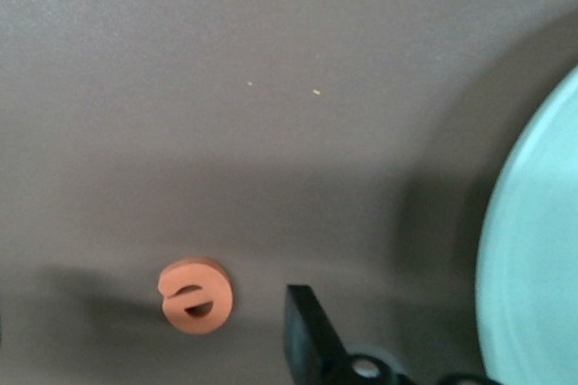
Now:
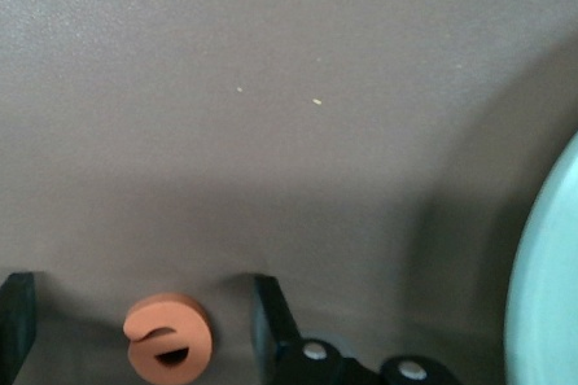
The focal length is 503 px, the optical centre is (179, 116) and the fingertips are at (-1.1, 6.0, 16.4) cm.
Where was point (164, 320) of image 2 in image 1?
[191, 279]
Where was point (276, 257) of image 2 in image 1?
[284, 225]
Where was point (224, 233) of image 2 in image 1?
[240, 206]
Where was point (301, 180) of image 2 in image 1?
[304, 160]
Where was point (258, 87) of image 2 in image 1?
[265, 81]
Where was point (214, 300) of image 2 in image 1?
[233, 262]
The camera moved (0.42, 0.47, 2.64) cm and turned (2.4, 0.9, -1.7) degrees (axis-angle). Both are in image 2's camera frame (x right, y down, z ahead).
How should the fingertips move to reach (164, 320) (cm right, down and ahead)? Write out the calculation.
Same point in image 1: (191, 279)
Lens distortion: small
With the camera's turn undone = (191, 279) rotated by (-2.4, -0.9, 1.7) degrees = (178, 303)
Disparity in y = 303 − 320 = -17 px
Pixels from centre = 303 − 116 = 187 px
Depth = (focal length × move down − pixels from centre × move ahead) ÷ disparity = (503 × 0.47 − 187 × 2.64) ÷ (-17) = (236.41 − 493.68) ÷ (-17) = -257.27 ÷ (-17) = 15.1 cm
Right of the camera = (x − centre x) × depth ÷ focal length = (164 − 179) × 15.1 ÷ 503 = -0.5 cm
Down from the camera = (y − centre y) × depth ÷ focal length = (320 − 116) × 15.1 ÷ 503 = 6.1 cm
Offset = (right, down, depth) − fingertips = (-0.5, 6.1, 15.1) − (-1.1, 6.0, 16.4) = (0.6, 0.1, -1.3) cm
Would the fingertips close on that exact spot? yes
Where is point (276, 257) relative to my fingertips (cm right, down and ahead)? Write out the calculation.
Same point in image 1: (284, 225)
Lens distortion: small
With the camera's turn undone = (284, 225) rotated by (-2.4, -0.9, 1.7) degrees = (273, 250)
Disparity in y = 250 − 257 = -7 px, too small to triangulate
Estimated depth ≈ 15.2 cm
Right of the camera = (x − centre x) × depth ÷ focal length = (276 − 179) × 15.2 ÷ 503 = 2.9 cm
Down from the camera = (y − centre y) × depth ÷ focal length = (257 − 116) × 15.2 ÷ 503 = 4.3 cm
Offset = (right, down, depth) − fingertips = (2.9, 4.3, 15.2) − (-1.1, 6.0, 16.4) = (4.0, -1.7, -1.2) cm
Would the fingertips close on that exact spot? maybe
